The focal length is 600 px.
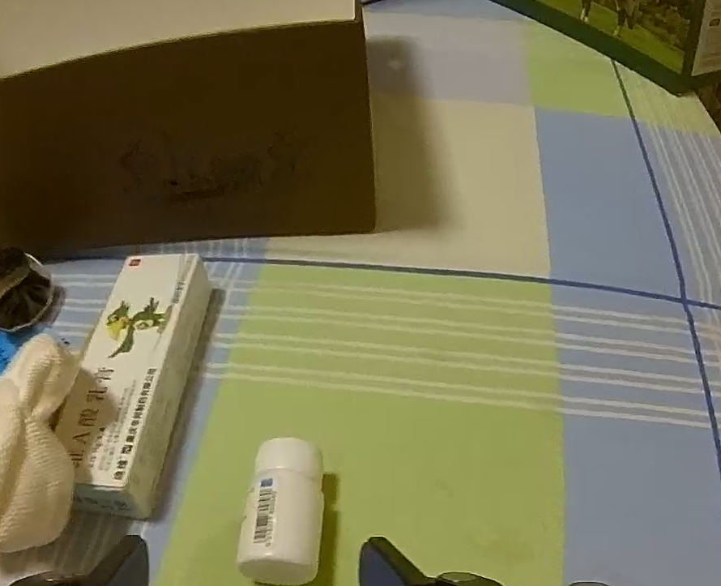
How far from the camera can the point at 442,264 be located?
1.001ft

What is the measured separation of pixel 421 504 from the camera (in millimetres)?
217

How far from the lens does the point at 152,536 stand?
0.681 feet

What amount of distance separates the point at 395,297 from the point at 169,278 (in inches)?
4.19

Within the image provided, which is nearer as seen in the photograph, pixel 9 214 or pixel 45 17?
pixel 9 214

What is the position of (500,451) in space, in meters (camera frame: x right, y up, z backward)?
(0.057, -0.061, -0.232)

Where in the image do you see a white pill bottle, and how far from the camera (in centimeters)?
[281,513], 18.7 centimeters

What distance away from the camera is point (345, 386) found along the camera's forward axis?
0.256 m

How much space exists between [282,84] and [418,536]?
19.2 centimetres

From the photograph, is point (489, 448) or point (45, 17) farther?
point (45, 17)

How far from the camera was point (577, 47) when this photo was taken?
19.24 inches

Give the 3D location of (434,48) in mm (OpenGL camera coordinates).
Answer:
(68, 206, -481)

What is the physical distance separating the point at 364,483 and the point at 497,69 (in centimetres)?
35.8

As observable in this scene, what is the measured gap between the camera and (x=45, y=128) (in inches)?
10.23

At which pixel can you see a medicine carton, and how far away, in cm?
(145, 379), 22.9 cm

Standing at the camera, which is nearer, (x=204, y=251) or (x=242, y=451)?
(x=242, y=451)

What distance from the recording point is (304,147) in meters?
0.281

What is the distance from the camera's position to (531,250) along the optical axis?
0.311m
